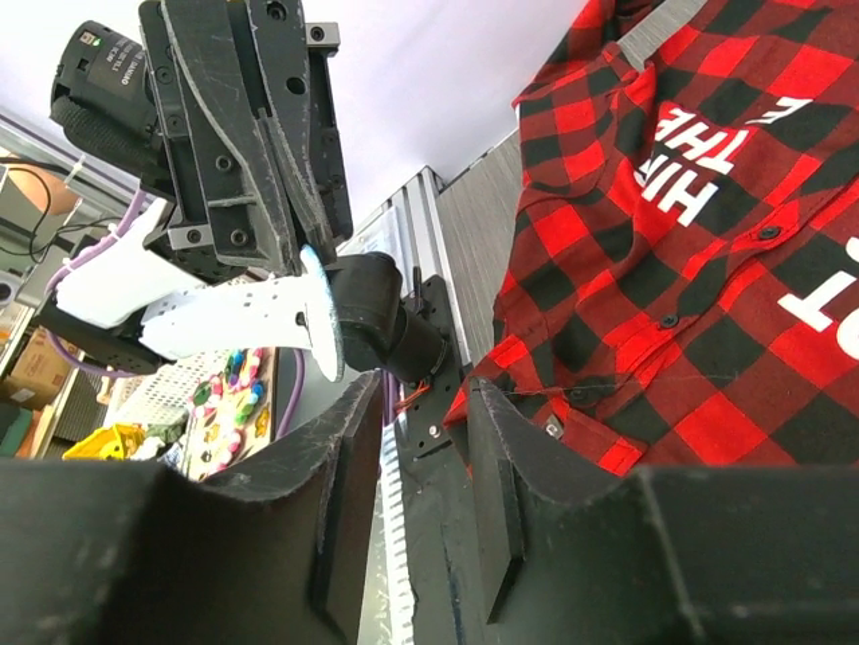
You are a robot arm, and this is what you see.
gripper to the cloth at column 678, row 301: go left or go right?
right
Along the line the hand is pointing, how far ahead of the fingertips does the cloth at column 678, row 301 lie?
16.8 centimetres
